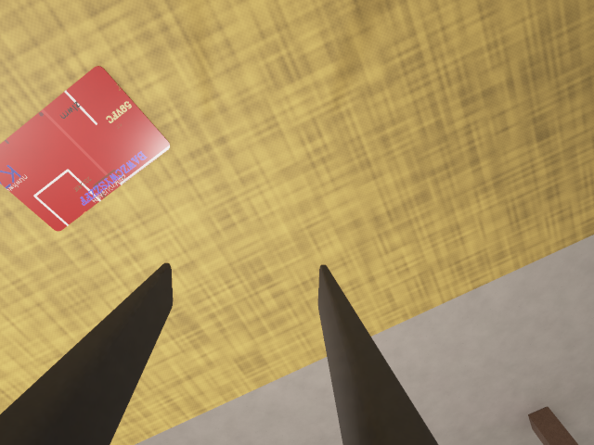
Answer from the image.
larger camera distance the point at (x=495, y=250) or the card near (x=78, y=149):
point at (x=495, y=250)
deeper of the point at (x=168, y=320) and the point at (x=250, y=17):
point at (x=168, y=320)
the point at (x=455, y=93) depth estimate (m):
0.264
